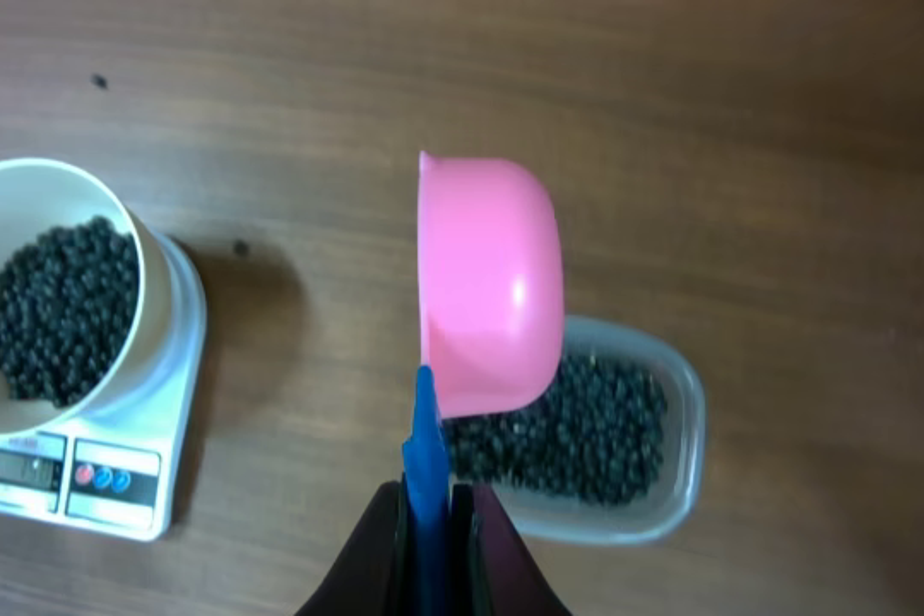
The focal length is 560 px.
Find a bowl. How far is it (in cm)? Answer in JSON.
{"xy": [24, 195], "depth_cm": 36.3}
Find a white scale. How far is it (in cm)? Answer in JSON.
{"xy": [81, 476], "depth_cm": 38.8}
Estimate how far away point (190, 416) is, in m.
0.408
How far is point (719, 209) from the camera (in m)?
0.396
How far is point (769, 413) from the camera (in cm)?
37.2
